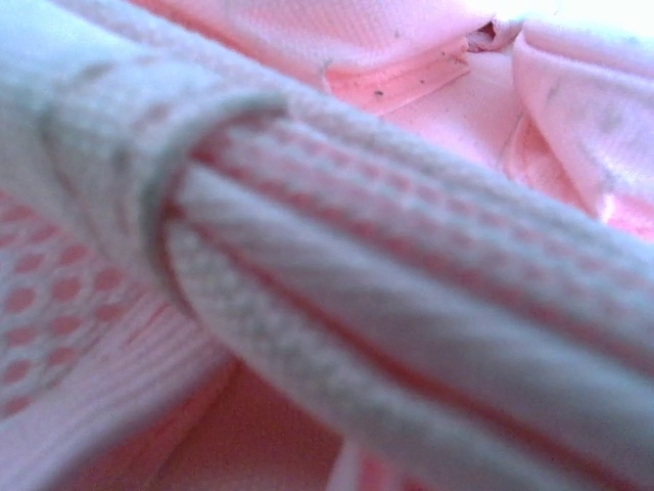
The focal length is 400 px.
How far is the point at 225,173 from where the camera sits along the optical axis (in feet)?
0.198

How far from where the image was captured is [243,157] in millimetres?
60
